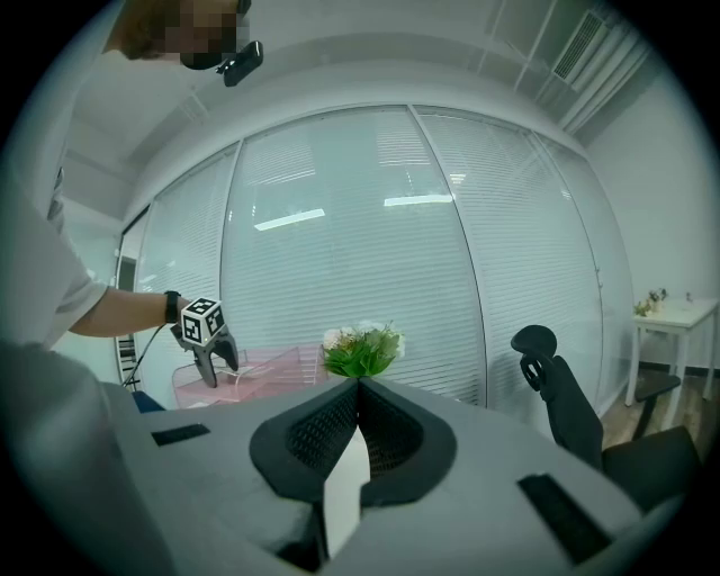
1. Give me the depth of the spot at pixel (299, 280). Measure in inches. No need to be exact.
25
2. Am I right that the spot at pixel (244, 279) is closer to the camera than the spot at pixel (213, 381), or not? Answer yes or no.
no
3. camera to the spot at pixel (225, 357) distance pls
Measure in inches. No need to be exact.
14
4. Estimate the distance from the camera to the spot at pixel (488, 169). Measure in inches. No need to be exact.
26
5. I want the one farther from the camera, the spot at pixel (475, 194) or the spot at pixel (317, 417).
spot at pixel (475, 194)
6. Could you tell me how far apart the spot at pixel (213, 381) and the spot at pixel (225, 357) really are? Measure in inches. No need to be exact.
3
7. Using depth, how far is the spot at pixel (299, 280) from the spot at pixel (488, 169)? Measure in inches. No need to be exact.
43
